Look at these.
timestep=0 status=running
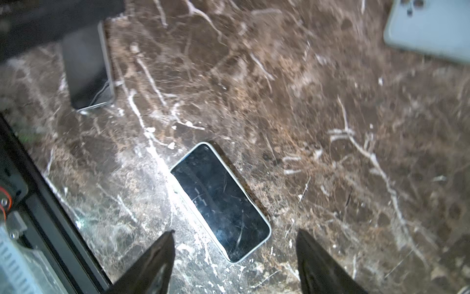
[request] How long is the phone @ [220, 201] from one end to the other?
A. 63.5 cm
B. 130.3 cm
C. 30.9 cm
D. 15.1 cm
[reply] D
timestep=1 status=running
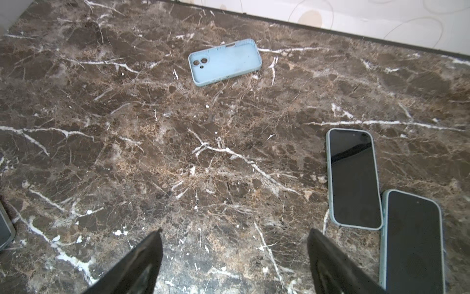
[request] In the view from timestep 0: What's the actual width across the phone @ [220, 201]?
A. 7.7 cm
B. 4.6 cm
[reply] A
